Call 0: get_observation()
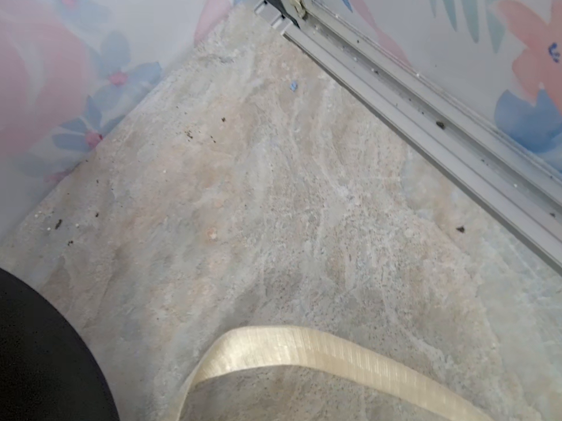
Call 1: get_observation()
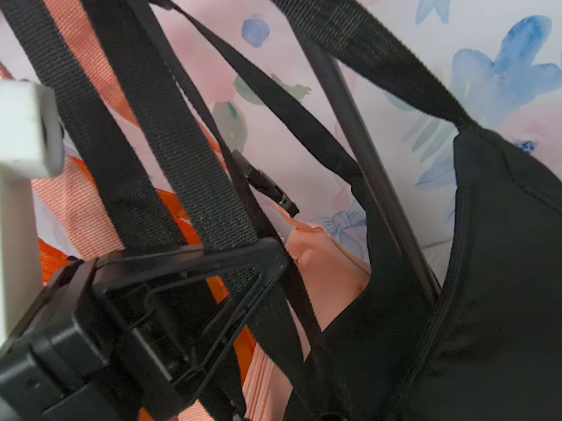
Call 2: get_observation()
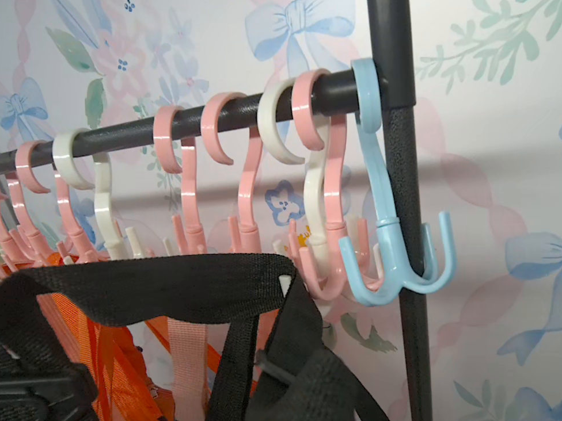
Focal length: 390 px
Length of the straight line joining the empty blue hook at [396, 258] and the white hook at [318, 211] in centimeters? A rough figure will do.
6 cm
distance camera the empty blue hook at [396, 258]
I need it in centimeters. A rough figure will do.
19 cm
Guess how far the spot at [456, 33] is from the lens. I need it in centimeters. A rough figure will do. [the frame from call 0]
23 cm
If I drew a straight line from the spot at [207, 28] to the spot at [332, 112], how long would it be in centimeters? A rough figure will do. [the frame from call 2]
39 cm
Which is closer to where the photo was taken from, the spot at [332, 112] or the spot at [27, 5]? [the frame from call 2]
the spot at [332, 112]
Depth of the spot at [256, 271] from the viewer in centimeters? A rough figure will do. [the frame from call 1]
20 cm
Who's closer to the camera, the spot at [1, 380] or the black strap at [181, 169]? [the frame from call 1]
the spot at [1, 380]
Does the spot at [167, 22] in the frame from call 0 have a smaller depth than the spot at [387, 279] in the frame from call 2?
no
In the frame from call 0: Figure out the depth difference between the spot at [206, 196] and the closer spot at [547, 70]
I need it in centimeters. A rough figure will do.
12 cm
